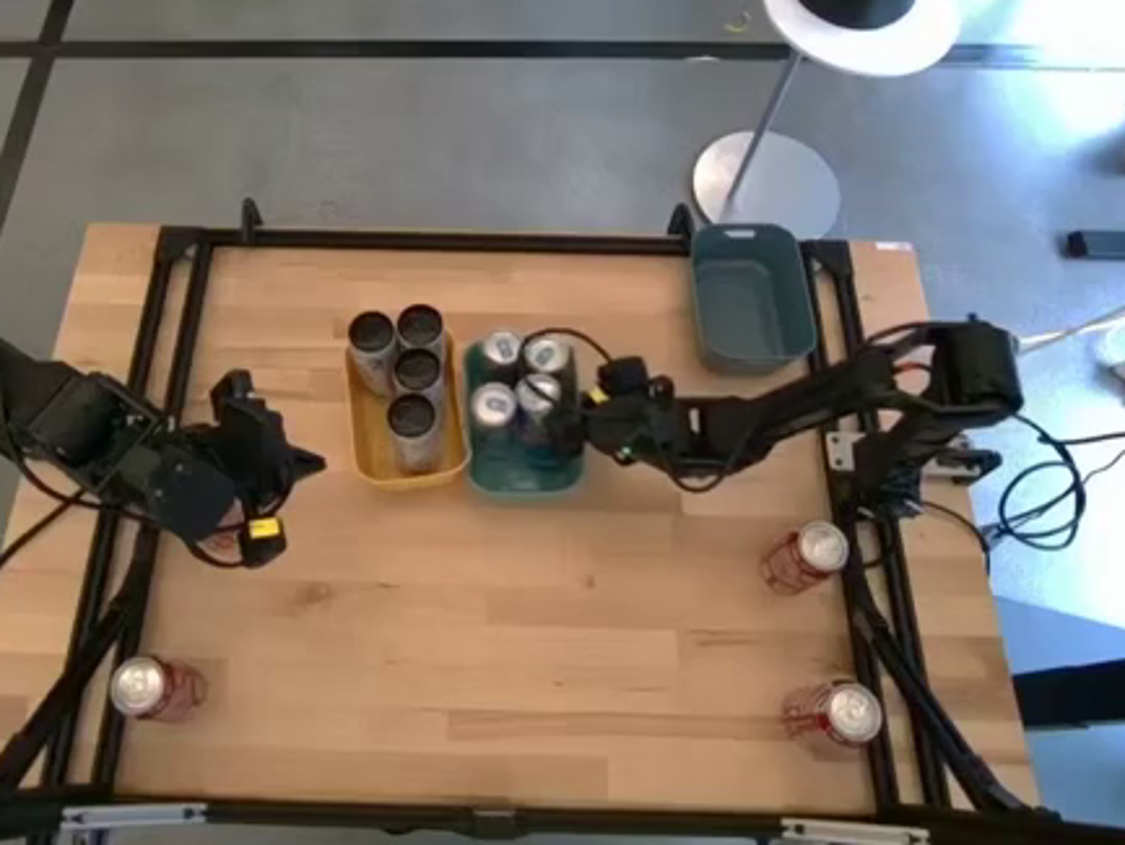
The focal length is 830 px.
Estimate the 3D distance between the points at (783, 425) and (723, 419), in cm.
7.3
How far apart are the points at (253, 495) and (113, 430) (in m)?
0.143
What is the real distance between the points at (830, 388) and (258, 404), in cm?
50.8
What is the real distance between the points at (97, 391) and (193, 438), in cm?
9.8
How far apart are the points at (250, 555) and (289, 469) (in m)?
0.089
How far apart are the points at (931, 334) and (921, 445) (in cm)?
14.5
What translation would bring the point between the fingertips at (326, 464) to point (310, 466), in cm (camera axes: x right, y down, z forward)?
-1.0, 0.0, -2.5
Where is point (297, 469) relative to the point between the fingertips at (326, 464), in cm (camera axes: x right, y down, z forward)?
-2.0, 0.1, -3.9
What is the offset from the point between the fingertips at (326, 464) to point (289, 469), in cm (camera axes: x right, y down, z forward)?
-2.5, 0.0, -4.8
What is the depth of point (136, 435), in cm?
65.1
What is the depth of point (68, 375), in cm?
64.8
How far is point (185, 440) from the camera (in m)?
0.715
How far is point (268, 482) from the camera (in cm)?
75.2
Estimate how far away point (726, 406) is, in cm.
85.8
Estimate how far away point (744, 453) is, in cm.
84.3
